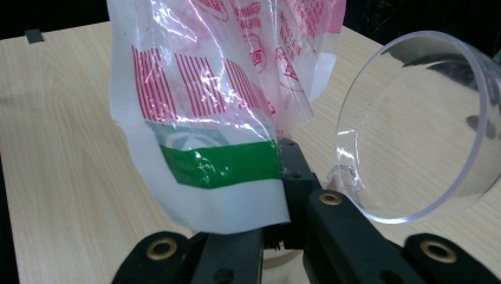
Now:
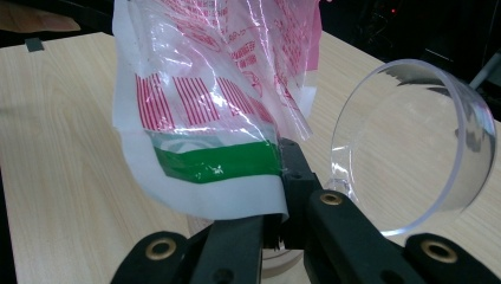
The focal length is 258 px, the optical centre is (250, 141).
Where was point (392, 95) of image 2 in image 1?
[400, 78]
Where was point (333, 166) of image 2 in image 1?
[339, 151]
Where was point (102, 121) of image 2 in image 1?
[102, 111]
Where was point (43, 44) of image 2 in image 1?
[43, 35]
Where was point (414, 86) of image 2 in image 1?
[425, 66]
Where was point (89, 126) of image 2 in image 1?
[89, 116]
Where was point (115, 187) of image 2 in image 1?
[115, 178]
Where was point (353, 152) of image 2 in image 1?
[359, 139]
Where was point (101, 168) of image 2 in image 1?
[101, 159]
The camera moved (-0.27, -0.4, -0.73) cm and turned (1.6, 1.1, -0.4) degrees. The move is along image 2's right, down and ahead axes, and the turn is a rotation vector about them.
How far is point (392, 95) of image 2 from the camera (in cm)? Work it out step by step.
In image 1: (400, 78)
Lens distortion: small
Corrected for the turn = (400, 78) rotated by (-1.6, -1.1, 0.4) degrees = (393, 87)
Shift in y = 87 - 95 = -8 px, too small to triangulate
Depth by eye ≈ 13.6 cm
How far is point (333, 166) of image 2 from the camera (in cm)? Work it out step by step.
In image 1: (339, 151)
Lens distortion: small
Corrected for the turn = (339, 151) rotated by (-1.6, -1.1, 0.4) degrees = (334, 159)
Shift in y = 159 - 166 = -7 px, too small to triangulate
Depth by eye ≈ 15.6 cm
